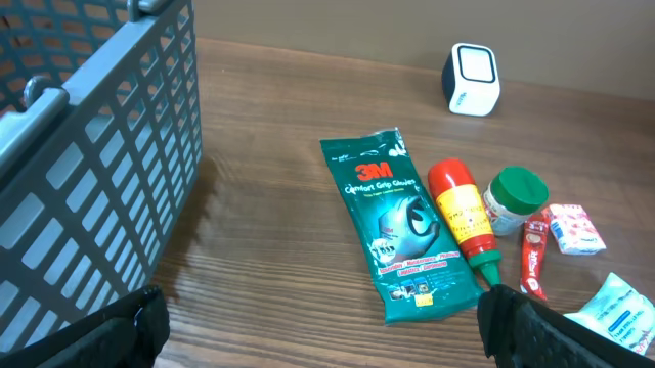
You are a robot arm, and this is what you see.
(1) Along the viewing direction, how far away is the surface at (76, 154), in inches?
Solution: 7.3 in.
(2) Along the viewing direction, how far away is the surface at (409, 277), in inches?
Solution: 15.5 in.
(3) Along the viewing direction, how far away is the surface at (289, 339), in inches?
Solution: 14.0 in.
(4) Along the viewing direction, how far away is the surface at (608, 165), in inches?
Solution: 24.1 in.
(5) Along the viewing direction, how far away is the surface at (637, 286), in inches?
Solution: 17.9 in.
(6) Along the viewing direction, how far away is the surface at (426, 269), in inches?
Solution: 15.9 in.
